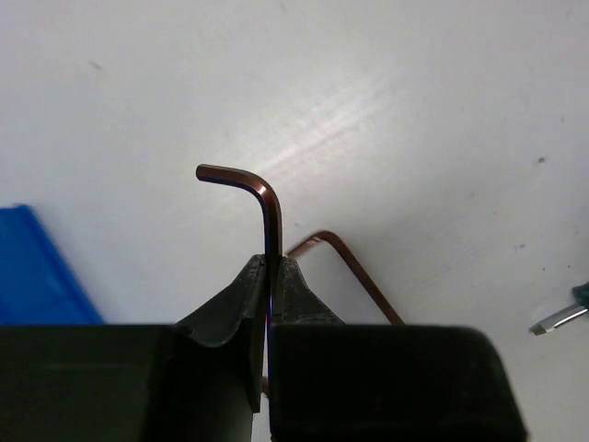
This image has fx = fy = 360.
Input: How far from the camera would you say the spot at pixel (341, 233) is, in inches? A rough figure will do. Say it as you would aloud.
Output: ten inches
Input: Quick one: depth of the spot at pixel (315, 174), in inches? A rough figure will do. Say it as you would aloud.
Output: ten inches
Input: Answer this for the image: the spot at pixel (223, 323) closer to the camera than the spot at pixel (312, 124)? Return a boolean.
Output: true
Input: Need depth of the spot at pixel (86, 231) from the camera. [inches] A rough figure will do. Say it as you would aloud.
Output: eleven inches
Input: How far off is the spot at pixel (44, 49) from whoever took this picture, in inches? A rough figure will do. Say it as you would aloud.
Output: eleven inches
